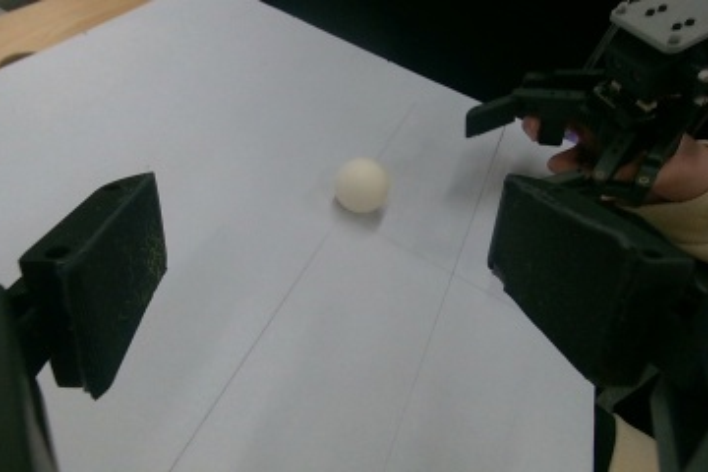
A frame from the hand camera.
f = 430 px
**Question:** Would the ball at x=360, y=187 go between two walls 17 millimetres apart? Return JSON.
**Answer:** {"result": false}

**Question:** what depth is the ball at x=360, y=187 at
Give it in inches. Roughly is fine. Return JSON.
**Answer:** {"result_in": 12}

